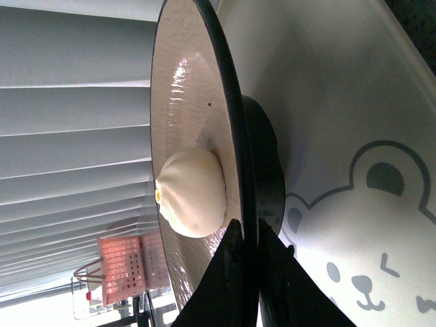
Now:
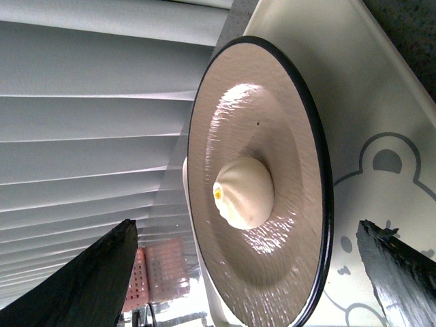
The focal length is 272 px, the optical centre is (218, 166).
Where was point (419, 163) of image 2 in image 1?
[428, 186]
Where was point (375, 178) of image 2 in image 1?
[368, 198]
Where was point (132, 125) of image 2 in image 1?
[112, 115]
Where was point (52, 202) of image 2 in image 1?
[38, 195]
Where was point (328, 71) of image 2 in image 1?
[313, 56]
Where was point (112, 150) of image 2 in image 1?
[95, 141]
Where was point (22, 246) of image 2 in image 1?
[16, 237]
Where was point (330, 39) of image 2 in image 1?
[316, 13]
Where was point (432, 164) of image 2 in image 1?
out of view
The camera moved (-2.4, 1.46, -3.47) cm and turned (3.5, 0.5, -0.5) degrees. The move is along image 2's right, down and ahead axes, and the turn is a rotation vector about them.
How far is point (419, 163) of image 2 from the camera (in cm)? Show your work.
In image 1: (428, 186)
Lens distortion: small
Without the rotation = (428, 186) rotated by (-3.5, -0.5, 0.5) degrees = (425, 204)
Parallax in y = 204 - 163 = 41 px
Pixels from centre = 204 - 166 = 38 px
Depth = (focal length * move down - pixels from centre * move ahead) / parallax = (272 * 1.46 - 38 * (-3.47)) / 41 = (397.12 - (-131.86)) / 41 = 528.98 / 41 = 12.9 cm
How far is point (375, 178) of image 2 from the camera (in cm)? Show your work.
In image 1: (368, 198)
Lens distortion: small
Without the rotation = (368, 198) rotated by (-3.5, -0.5, 0.5) degrees = (366, 216)
Parallax in y = 216 - 178 = 38 px
Pixels from centre = 216 - 166 = 50 px
Depth = (focal length * move down - pixels from centre * move ahead) / parallax = (272 * 1.46 - 50 * (-3.47)) / 38 = (397.12 - (-173.5)) / 38 = 570.62 / 38 = 15.0 cm
